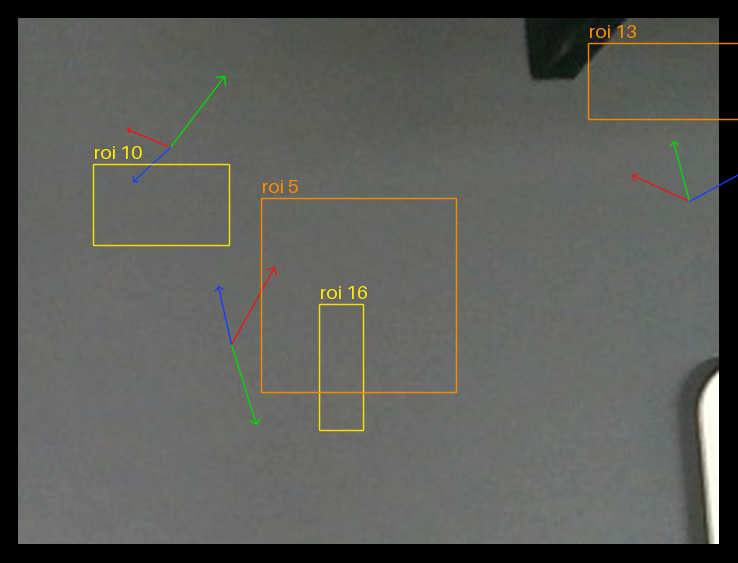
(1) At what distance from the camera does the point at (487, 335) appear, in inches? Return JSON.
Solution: {"estimate_in": 25.1}
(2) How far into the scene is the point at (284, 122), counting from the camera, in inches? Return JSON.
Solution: {"estimate_in": 25.2}
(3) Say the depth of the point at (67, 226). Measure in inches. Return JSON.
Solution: {"estimate_in": 23.8}
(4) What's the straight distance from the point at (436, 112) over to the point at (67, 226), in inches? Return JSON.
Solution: {"estimate_in": 9.7}
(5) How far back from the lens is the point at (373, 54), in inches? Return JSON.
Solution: {"estimate_in": 25.9}
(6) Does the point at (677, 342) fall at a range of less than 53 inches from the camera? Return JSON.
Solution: {"estimate": true}
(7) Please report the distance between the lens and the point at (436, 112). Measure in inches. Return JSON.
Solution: {"estimate_in": 25.9}
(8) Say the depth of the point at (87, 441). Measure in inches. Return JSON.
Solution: {"estimate_in": 22.9}
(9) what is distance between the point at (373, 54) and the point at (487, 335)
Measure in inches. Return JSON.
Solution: {"estimate_in": 7.7}
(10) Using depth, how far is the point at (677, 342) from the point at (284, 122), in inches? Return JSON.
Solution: {"estimate_in": 11.2}
